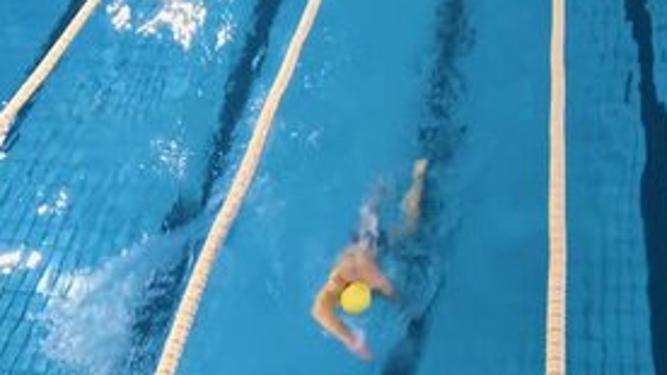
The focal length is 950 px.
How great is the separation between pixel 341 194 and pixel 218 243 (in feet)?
1.79

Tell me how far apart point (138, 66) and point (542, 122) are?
79.9 inches

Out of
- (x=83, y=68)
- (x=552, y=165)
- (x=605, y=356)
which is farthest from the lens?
(x=83, y=68)

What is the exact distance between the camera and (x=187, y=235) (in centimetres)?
393

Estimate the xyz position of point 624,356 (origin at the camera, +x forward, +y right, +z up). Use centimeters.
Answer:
(322, 102, -59)

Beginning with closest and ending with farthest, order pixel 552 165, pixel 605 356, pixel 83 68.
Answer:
1. pixel 605 356
2. pixel 552 165
3. pixel 83 68

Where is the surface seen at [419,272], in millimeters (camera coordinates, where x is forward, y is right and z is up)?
(3614, 332, -325)

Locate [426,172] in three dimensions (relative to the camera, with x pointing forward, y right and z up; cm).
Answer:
(403, 40, 6)

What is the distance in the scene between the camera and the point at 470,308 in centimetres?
346

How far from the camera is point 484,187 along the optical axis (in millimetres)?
3933

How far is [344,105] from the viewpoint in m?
4.45

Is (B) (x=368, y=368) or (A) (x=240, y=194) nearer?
(B) (x=368, y=368)

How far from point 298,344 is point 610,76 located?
80.7 inches

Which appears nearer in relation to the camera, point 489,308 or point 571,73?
point 489,308

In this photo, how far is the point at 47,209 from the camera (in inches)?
163

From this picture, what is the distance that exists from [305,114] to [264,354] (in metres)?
1.37

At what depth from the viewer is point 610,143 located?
13.3 ft

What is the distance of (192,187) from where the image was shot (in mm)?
4145

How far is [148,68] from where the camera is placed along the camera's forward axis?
484 cm

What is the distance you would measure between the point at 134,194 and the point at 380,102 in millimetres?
1181

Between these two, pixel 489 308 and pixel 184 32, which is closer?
pixel 489 308

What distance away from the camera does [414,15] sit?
16.2 feet

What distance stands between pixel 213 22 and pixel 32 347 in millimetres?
2129
